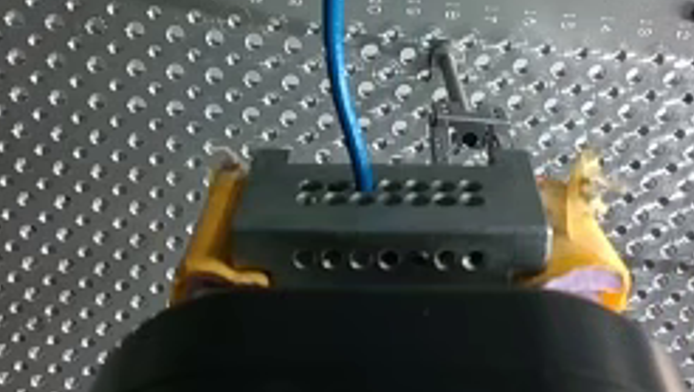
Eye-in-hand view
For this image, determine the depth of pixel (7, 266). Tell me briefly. 0.493 meters or so.
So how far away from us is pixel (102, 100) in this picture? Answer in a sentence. I'd estimate 0.451 meters.
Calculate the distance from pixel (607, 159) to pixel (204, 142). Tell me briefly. Estimated: 0.220 meters.
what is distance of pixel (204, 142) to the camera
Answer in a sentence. That's 0.457 meters.
